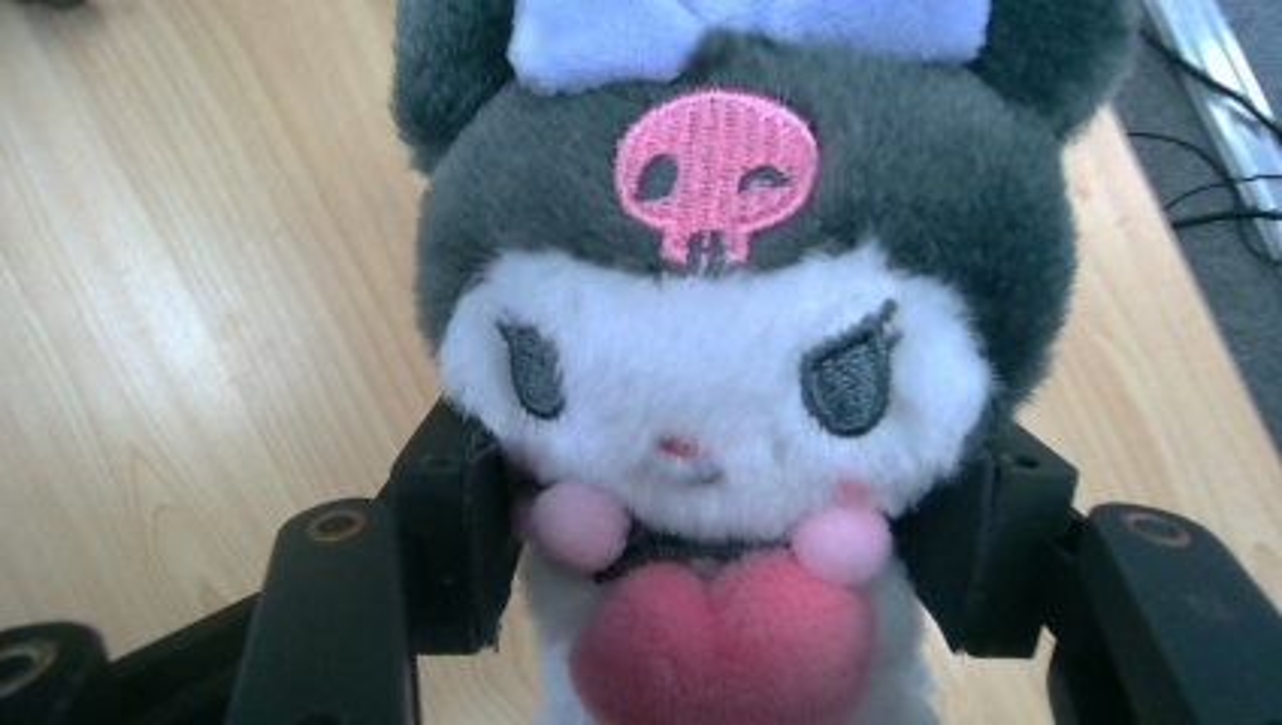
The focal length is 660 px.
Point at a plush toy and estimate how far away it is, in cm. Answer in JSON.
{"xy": [745, 225], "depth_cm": 6.6}
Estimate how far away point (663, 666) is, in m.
0.07
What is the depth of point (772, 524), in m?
0.08
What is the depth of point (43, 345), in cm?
30.1
